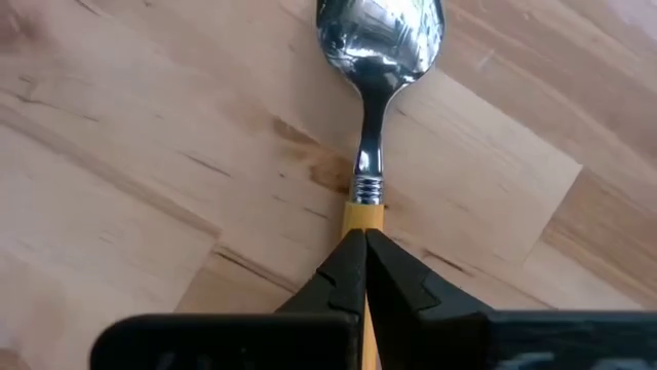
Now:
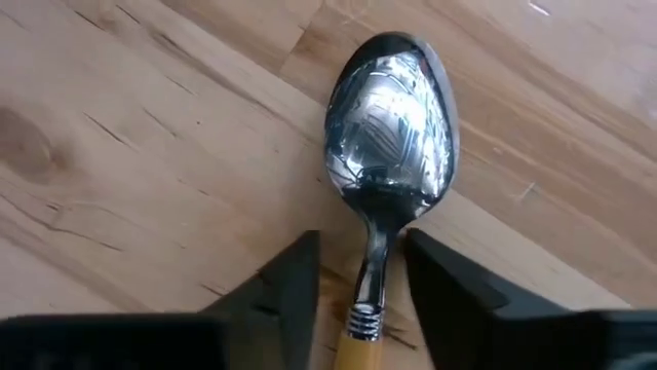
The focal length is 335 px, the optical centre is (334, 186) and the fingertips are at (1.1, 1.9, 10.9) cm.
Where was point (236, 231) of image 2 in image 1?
[216, 102]
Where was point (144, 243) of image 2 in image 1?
[122, 113]
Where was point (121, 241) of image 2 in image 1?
[98, 111]
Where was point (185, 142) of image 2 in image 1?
[160, 11]
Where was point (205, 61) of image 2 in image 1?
out of view
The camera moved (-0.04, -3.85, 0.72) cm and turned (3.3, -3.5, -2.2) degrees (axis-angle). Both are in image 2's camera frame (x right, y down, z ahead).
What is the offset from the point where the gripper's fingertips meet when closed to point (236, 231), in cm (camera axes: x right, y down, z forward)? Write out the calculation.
Same point in image 1: (216, 102)
Lens distortion: small
Corrected for the turn = (216, 102) rotated by (-3.3, 3.5, 2.2) degrees = (243, 120)
Disparity in y = 120 - 231 = -111 px
Pixels from centre = 120 - 186 = -66 px
Depth = (focal length * move down - pixels from centre * move ahead) / disparity = (335 * (-3.85) - (-66) * 0.72) / (-111) = (-1289.75 - (-47.52)) / (-111) = -1242.23 / (-111) = 11.2 cm
Right of the camera = (x - centre x) * depth / focal length = (236 - 334) * 11.2 / 335 = -3.3 cm
Down from the camera = (y - centre y) * depth / focal length = (231 - 186) * 11.2 / 335 = 1.5 cm
From the fingertips = (right, down, depth) - fingertips = (-3.3, 1.5, 11.2) - (1.1, 1.9, 10.9) = (-4.4, -0.4, 0.3) cm
Between the fingers? maybe
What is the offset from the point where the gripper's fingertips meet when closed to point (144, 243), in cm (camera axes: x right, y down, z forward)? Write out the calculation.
Same point in image 1: (122, 113)
Lens distortion: small
Corrected for the turn = (122, 113) rotated by (-3.3, 3.5, 2.2) degrees = (154, 128)
Disparity in y = 128 - 243 = -115 px
Pixels from centre = 128 - 186 = -58 px
Depth = (focal length * move down - pixels from centre * move ahead) / disparity = (335 * (-3.85) - (-58) * 0.72) / (-115) = (-1289.75 - (-41.76)) / (-115) = -1247.99 / (-115) = 10.9 cm
Right of the camera = (x - centre x) * depth / focal length = (144 - 334) * 10.9 / 335 = -6.2 cm
Down from the camera = (y - centre y) * depth / focal length = (243 - 186) * 10.9 / 335 = 1.9 cm
From the fingertips = (right, down, depth) - fingertips = (-6.2, 1.9, 10.9) - (1.1, 1.9, 10.9) = (-7.3, 0.0, 0.0) cm
Between the fingers? no
